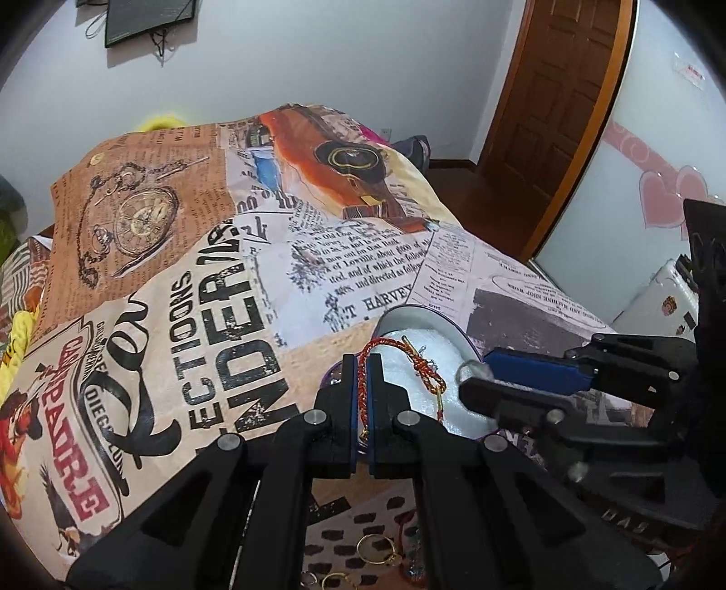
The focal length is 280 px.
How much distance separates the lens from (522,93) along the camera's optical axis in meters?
1.25

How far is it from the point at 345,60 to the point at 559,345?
1.43 m

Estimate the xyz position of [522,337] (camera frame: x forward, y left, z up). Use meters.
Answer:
(0.194, -0.126, -0.036)

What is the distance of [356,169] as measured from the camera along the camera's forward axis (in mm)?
527

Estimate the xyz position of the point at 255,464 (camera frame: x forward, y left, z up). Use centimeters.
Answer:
(6.1, 2.9, -4.6)

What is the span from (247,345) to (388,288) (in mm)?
115

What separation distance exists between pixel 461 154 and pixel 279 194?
6.410 ft

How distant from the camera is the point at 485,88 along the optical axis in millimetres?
1421

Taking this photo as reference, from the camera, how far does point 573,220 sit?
86.9cm

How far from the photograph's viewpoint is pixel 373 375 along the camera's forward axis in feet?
0.34

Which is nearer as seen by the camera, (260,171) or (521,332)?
(521,332)

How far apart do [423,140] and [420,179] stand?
100.7 cm

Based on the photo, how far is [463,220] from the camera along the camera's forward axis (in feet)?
4.81

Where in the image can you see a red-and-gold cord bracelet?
(424,367)

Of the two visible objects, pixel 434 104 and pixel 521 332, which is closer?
pixel 521 332

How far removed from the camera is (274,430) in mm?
140

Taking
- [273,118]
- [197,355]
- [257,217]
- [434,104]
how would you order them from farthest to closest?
[434,104] > [273,118] > [257,217] > [197,355]

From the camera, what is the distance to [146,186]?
0.34 meters
